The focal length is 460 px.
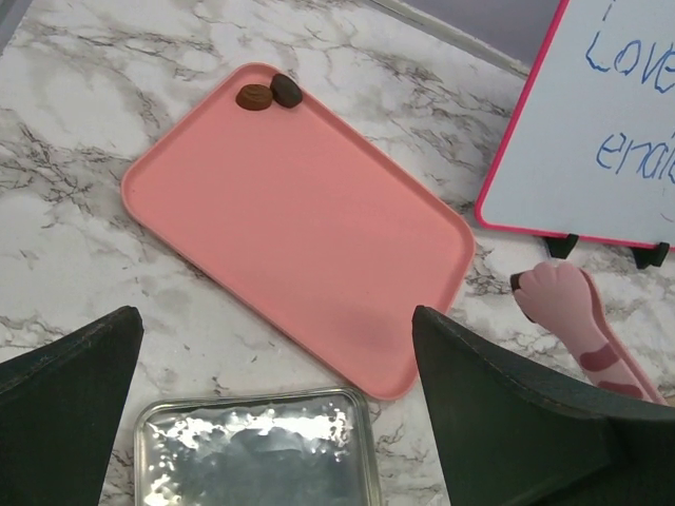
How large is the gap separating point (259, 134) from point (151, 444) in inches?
11.40

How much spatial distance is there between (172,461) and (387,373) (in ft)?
0.633

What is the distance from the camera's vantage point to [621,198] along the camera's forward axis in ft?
1.753

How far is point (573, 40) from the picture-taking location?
0.421 meters

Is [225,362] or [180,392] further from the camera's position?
[225,362]

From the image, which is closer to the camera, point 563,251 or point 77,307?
point 77,307

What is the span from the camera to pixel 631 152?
0.506 m

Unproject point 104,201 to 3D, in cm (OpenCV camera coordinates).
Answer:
(-19.2, -4.2, 36.0)

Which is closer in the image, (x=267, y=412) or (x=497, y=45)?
(x=267, y=412)

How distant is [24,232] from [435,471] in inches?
15.34

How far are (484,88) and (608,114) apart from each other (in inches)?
7.05

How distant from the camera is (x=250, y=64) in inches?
17.96

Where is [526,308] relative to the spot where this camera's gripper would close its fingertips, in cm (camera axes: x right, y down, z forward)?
(14.9, 1.7, 17.6)

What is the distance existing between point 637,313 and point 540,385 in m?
0.594

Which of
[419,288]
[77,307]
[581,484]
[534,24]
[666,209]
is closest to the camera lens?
[581,484]

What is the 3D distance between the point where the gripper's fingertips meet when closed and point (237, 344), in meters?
0.234

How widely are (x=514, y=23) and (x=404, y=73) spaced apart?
191 millimetres

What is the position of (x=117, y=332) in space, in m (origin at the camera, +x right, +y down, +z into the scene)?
(-0.062, 0.022, 0.123)

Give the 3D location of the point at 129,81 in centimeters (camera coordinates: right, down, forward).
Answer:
(-19.3, -15.8, 40.6)

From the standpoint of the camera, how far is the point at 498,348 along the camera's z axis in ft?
0.357

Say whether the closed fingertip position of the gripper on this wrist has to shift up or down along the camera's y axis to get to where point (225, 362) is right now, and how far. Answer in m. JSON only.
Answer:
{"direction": "down", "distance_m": 0.067}

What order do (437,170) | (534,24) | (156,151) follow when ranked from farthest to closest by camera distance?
(534,24) > (437,170) > (156,151)

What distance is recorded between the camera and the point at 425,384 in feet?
0.453

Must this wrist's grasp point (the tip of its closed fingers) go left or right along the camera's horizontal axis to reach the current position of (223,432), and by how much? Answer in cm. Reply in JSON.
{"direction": "left", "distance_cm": 6.6}

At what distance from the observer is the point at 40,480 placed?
0.084 m

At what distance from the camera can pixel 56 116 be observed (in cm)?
36.7

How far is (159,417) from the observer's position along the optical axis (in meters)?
0.321
